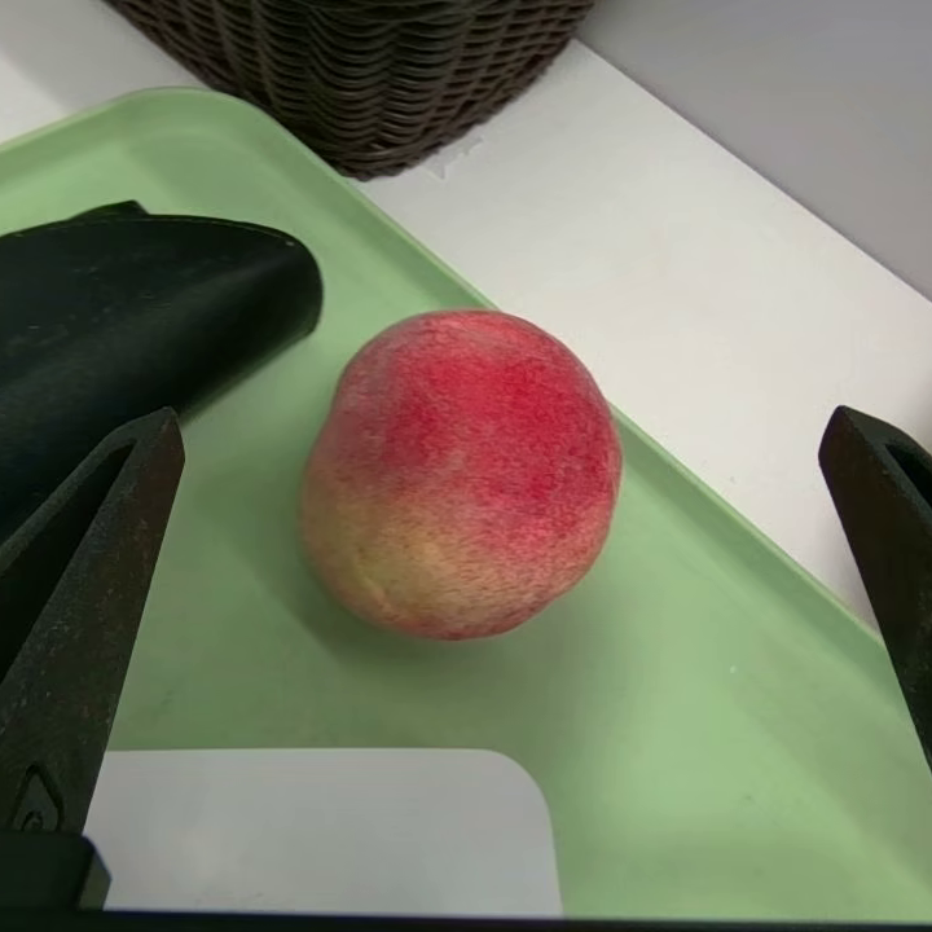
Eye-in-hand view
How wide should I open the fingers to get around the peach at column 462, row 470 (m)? 0.064 m
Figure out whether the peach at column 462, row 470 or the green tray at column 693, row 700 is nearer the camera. the peach
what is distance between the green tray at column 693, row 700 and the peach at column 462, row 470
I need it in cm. 10.4 cm
